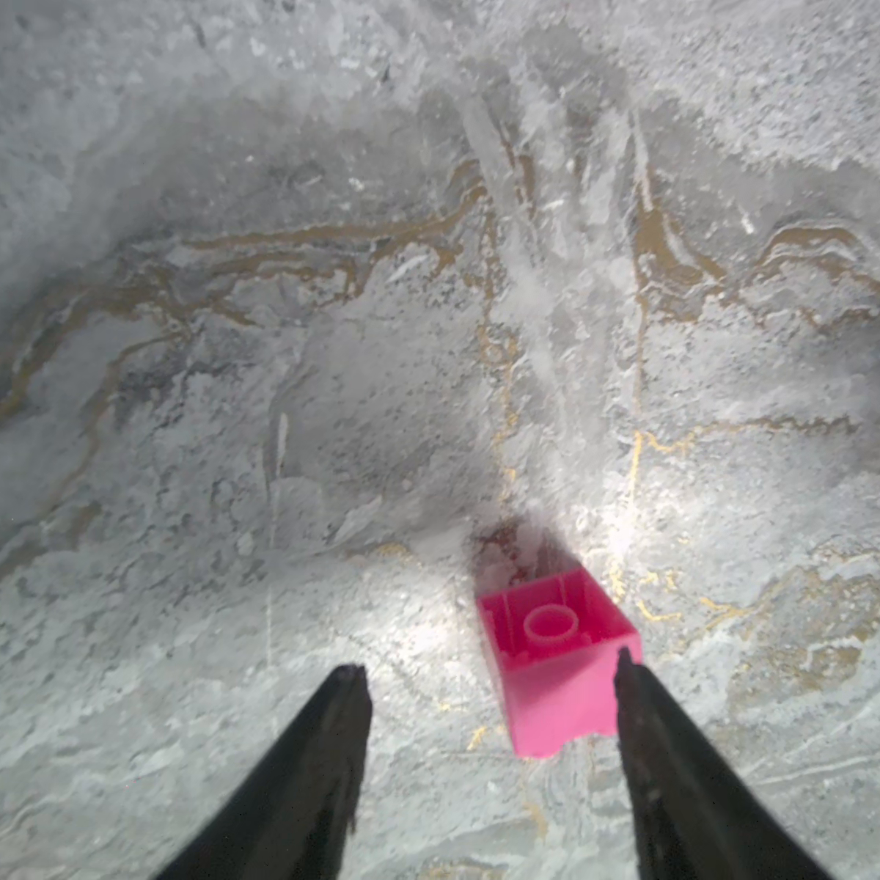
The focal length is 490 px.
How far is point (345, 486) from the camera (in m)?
0.119
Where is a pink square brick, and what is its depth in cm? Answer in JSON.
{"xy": [556, 628], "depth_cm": 11.4}
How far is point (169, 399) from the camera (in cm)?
10.8
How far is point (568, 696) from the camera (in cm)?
10.8
